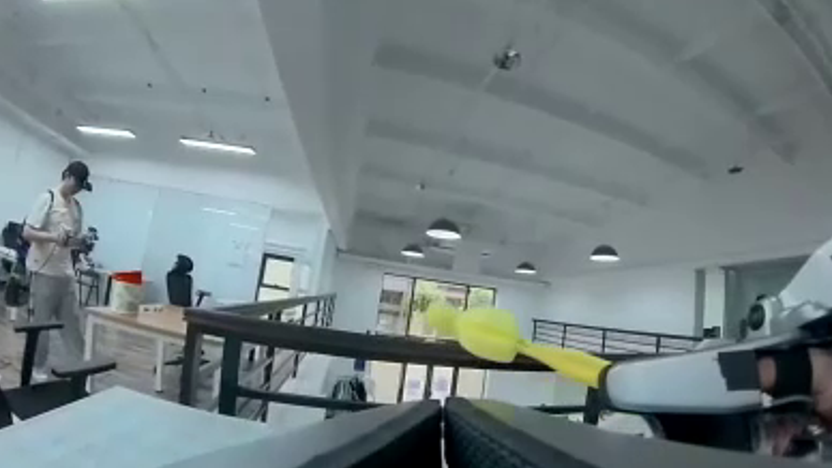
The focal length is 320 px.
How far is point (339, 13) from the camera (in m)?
1.43
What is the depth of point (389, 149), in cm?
467.3
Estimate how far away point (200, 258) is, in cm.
415.2
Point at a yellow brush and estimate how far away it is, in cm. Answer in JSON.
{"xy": [485, 331], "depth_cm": 17.8}
